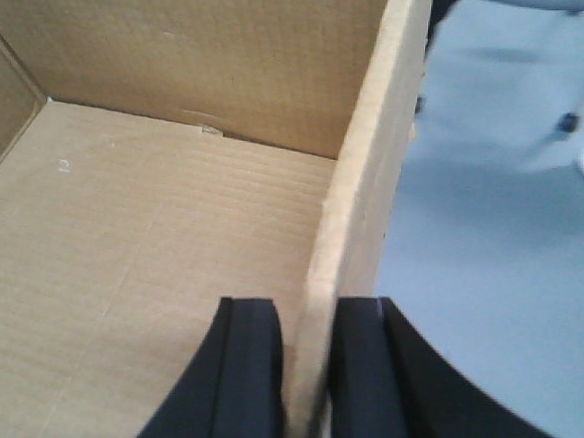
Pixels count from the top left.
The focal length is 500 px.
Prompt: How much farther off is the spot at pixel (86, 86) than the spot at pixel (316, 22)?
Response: 0.109 m.

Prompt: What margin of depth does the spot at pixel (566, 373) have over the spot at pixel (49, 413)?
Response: 0.753 m.

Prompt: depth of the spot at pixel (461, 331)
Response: 1.058 m.

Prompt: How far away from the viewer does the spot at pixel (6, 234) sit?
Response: 0.338 m.

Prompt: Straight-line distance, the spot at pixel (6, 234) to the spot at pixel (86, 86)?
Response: 0.113 m.

